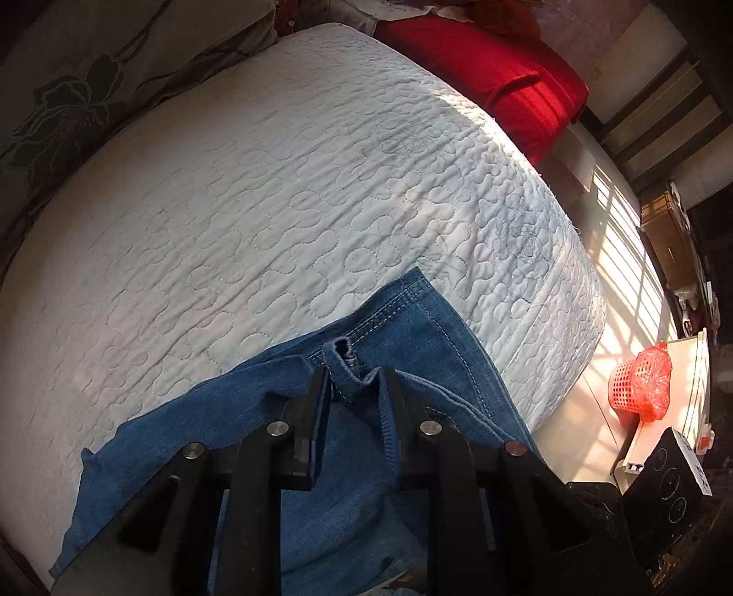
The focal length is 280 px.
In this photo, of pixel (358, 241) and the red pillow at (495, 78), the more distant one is the red pillow at (495, 78).
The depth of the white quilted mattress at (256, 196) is 20.4 cm.
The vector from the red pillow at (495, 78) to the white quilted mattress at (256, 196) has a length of 46.4 cm.
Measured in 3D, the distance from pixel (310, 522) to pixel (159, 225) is 25.0 cm.
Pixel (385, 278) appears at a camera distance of 20.7 cm.
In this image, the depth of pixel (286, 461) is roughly 6.8 cm.
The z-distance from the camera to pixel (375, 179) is 22.3 cm.
